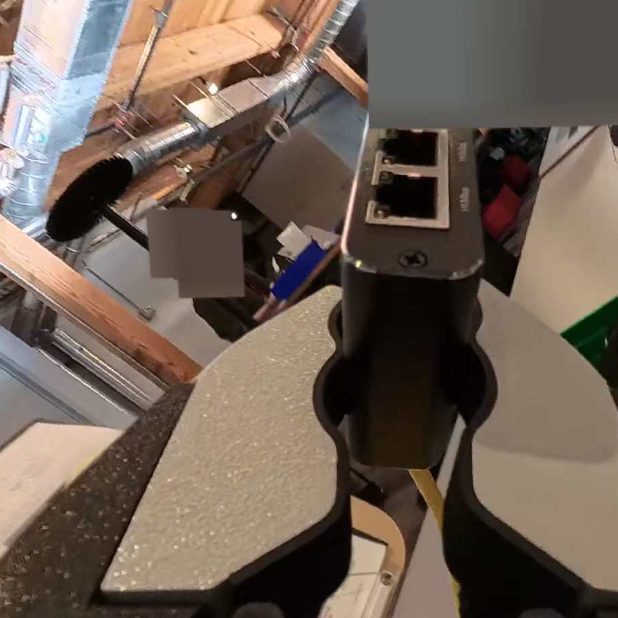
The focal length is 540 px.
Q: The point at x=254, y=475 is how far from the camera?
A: 7.9 cm.
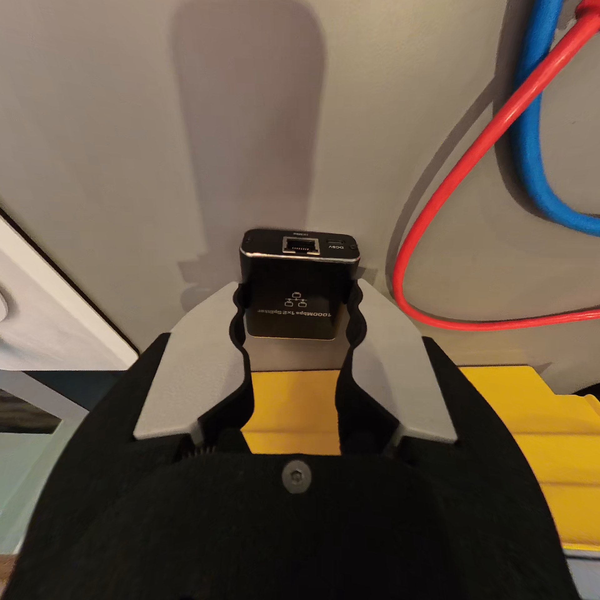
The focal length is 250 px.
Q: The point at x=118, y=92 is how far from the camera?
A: 8.7 cm.
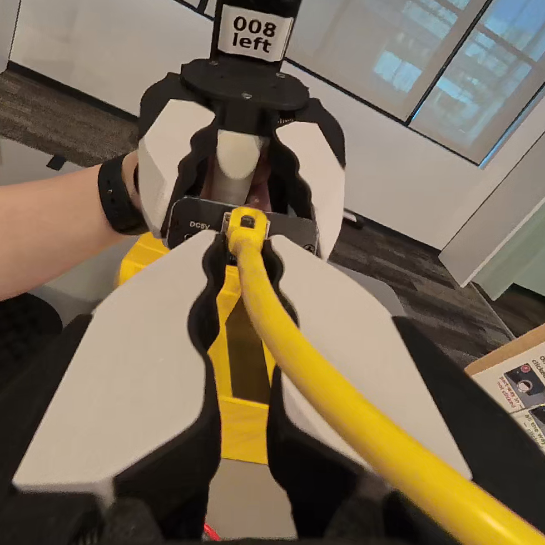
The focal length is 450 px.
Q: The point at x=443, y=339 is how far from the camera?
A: 263.5 cm.
